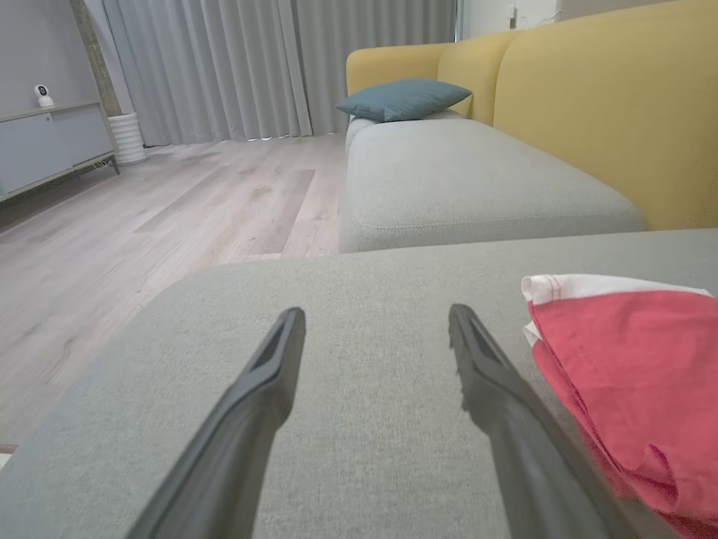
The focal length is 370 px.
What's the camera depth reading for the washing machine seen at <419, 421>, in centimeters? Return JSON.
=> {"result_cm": null}
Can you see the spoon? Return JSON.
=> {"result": false}
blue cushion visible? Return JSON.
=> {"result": true}
